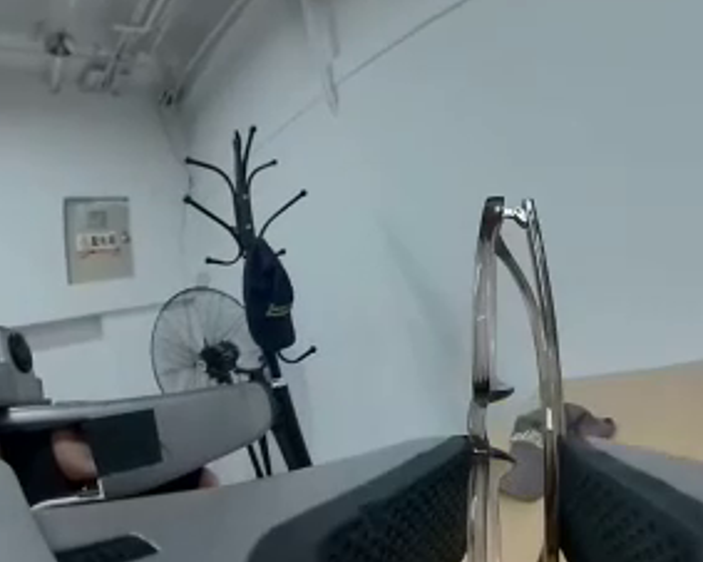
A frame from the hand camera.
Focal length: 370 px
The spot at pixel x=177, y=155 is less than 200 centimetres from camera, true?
no
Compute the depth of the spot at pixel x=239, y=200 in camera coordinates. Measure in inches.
55.7
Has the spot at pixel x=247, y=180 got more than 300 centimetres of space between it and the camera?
no
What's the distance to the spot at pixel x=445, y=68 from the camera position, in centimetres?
143.9
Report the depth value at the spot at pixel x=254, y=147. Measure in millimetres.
2591
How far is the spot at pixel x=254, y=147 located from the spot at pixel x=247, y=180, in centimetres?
129.4
